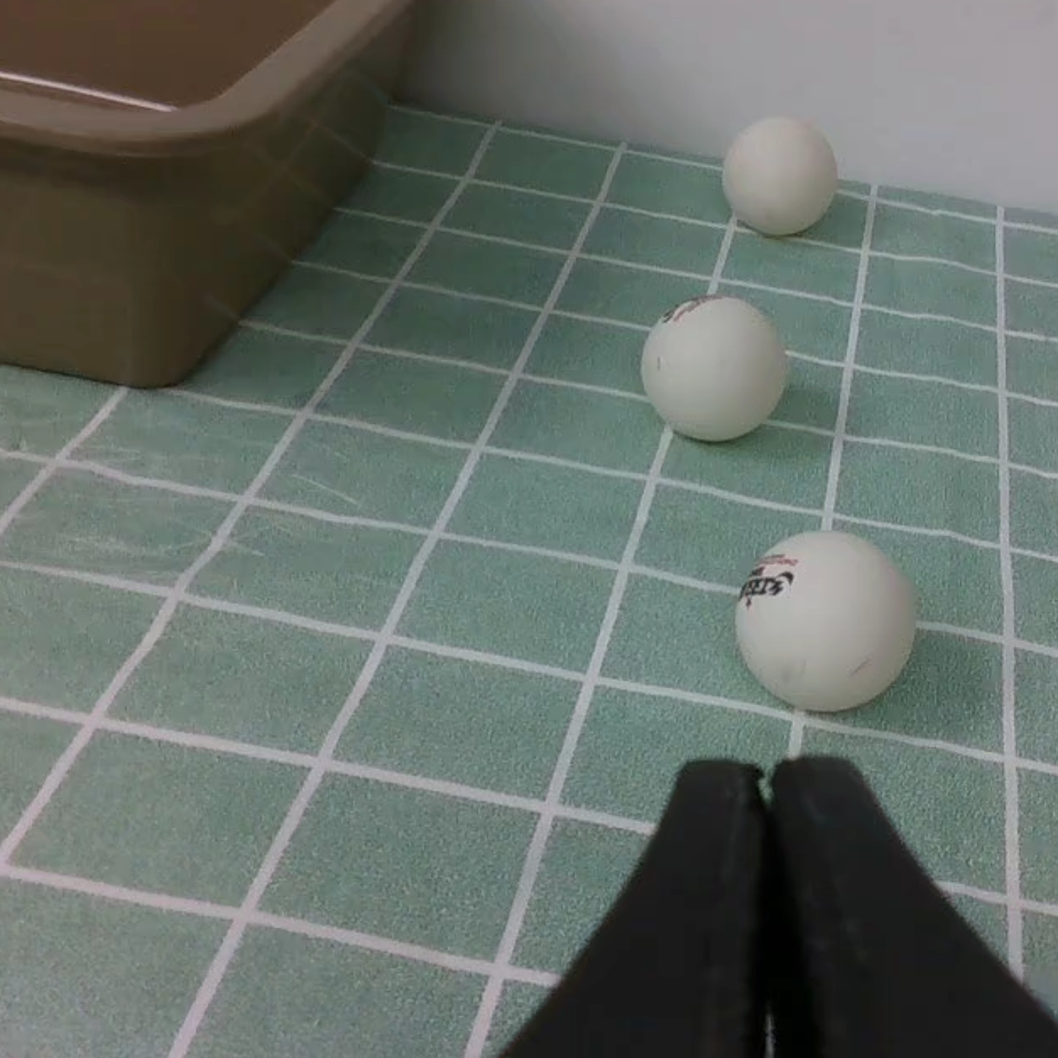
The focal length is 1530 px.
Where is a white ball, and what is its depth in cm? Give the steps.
Location: (830, 595)
Edges: (761, 558), (889, 686)
Size in pixels = √((889 - 761)² + (686 - 558)²) = 181 px
True size ≈ 4.0 cm
Depth = focal length · true size / size in pixels = 1530 · 4.0 / 181 = 33.8 cm
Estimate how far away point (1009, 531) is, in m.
0.418
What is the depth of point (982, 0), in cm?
54.6
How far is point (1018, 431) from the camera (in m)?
0.460
